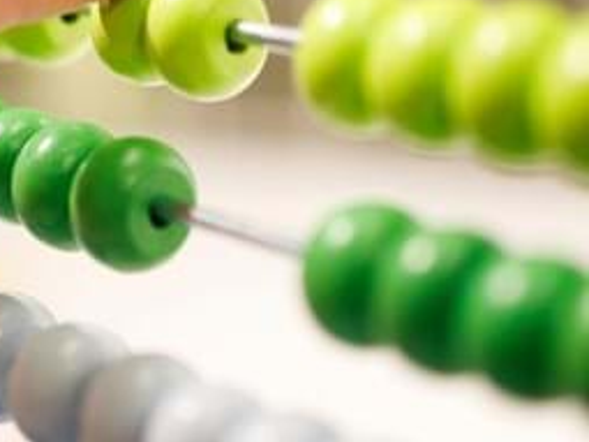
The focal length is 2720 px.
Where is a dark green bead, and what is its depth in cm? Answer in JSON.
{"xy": [352, 267], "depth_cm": 42.8}
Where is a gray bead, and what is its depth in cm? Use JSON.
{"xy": [125, 413], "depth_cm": 45.7}
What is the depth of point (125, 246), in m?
0.472
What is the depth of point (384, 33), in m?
0.428
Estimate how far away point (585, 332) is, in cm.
39.7
